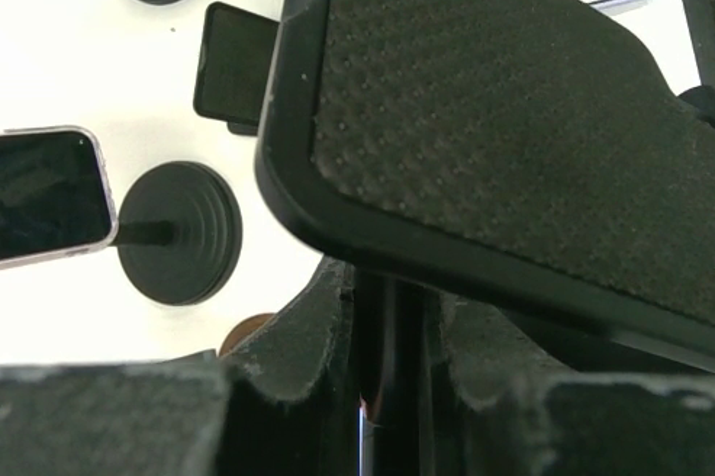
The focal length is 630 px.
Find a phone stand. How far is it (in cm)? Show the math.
Pixel: (180, 218)
Edges: (164, 302), (195, 163)
Size in the image = √((195 - 164)² + (302 - 163)²) = 142 px
Actual size ≈ 10.9 cm
Distance = focal length · actual size / size in the image = 630 · 10.9 / 142 = 48.4 cm
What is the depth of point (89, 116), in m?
0.539
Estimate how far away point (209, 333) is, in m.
0.479
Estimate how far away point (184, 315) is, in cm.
48.8
